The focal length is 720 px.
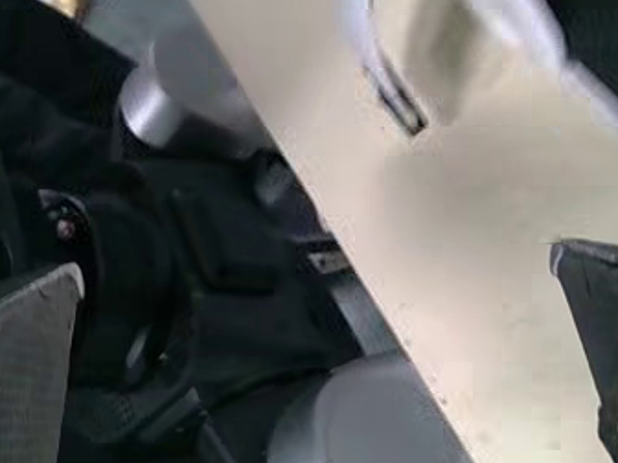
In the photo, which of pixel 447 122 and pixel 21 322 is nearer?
pixel 21 322

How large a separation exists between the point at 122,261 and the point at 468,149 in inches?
6.68

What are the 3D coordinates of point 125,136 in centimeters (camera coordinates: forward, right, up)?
(44.5, -11.5, 6.0)

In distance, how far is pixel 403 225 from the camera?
0.701ft

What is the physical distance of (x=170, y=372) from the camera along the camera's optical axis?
0.325 metres

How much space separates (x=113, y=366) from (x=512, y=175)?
7.97 inches

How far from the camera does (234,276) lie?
0.353 metres

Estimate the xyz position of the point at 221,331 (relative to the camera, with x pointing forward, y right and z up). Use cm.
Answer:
(33.5, -4.1, -4.7)

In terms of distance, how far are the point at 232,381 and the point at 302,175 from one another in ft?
0.432

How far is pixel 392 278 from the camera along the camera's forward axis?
0.701 ft

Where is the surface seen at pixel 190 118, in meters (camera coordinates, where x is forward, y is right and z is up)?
(0.419, -0.070, 0.067)

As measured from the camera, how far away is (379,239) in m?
0.219

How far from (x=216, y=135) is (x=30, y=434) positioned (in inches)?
14.21

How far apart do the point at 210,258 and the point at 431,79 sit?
6.61 inches

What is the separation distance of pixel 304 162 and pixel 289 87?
0.029m

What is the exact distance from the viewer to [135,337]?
0.318 meters

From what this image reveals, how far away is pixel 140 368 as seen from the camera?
326 millimetres

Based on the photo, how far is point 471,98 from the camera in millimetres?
204

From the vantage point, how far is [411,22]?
0.716 feet
